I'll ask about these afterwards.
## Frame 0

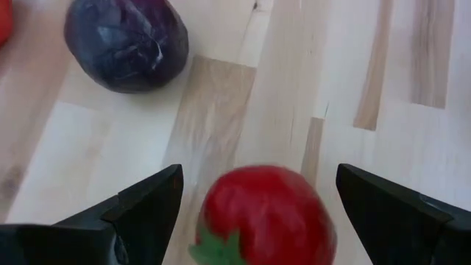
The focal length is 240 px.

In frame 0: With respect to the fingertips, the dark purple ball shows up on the left side of the frame.
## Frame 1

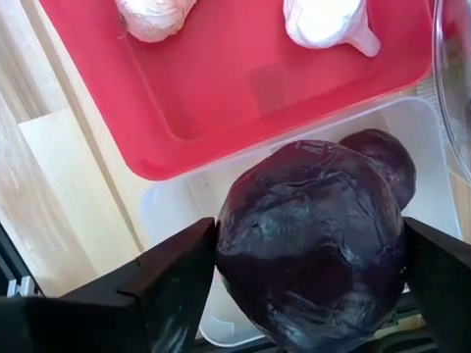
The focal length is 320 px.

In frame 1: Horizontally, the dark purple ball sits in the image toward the right.
